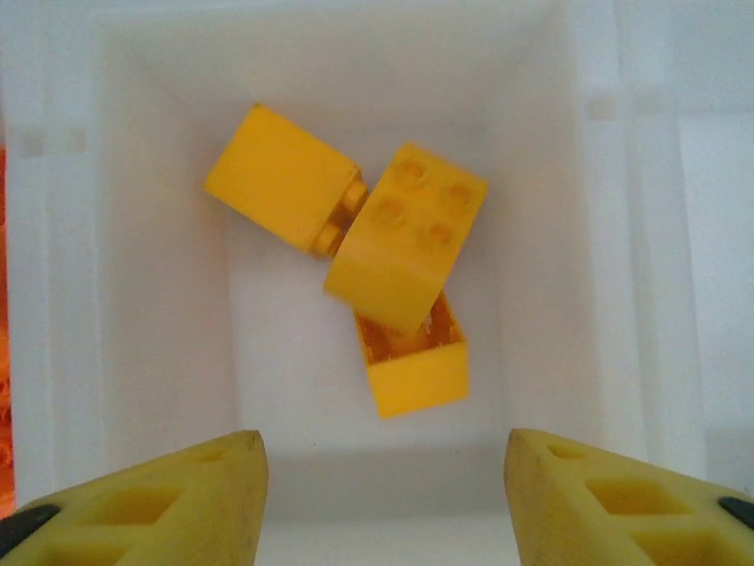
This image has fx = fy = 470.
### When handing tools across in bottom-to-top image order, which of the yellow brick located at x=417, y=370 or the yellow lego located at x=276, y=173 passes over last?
The yellow lego

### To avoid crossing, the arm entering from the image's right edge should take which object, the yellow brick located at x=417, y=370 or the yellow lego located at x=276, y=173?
The yellow brick

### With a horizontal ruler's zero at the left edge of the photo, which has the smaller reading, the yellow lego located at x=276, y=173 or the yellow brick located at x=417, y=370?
The yellow lego

